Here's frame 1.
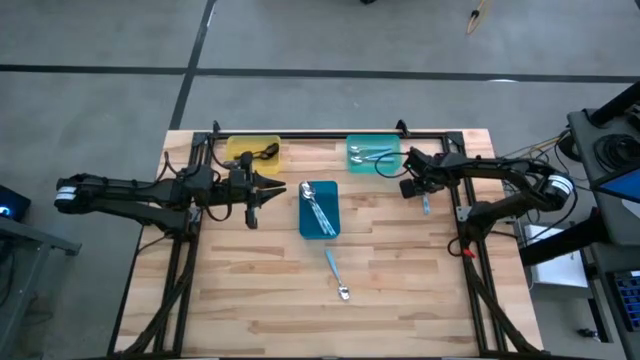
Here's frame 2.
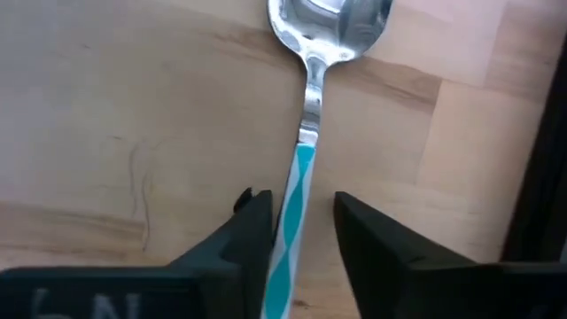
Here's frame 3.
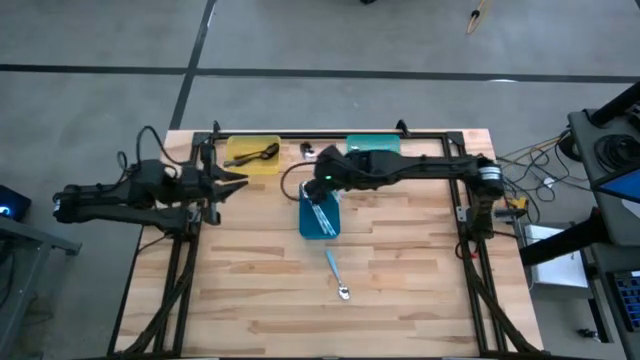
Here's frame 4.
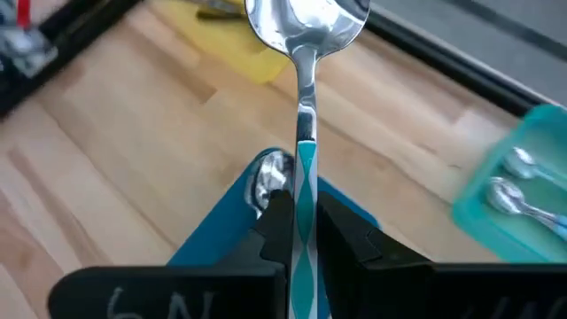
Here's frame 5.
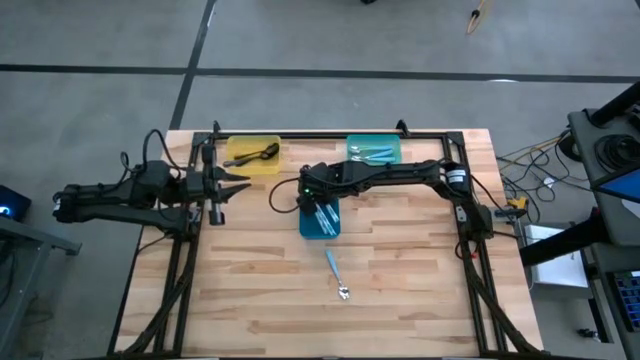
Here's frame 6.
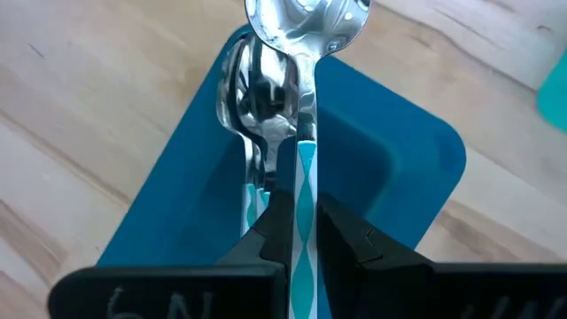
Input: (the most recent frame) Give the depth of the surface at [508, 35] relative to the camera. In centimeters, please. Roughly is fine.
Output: 19 centimetres
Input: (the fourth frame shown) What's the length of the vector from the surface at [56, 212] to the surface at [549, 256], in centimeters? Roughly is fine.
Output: 51 centimetres
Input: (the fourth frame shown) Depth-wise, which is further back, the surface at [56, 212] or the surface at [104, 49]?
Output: the surface at [104, 49]
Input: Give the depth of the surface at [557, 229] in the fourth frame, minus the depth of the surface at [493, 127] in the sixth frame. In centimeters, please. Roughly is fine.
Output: 8 centimetres
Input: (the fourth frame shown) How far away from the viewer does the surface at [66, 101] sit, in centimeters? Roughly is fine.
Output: 38 centimetres
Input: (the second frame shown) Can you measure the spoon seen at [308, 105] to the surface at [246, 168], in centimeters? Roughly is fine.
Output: 3 centimetres
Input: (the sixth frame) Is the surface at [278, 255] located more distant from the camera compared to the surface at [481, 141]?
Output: nope
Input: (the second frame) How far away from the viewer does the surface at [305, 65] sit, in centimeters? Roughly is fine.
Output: 9 centimetres
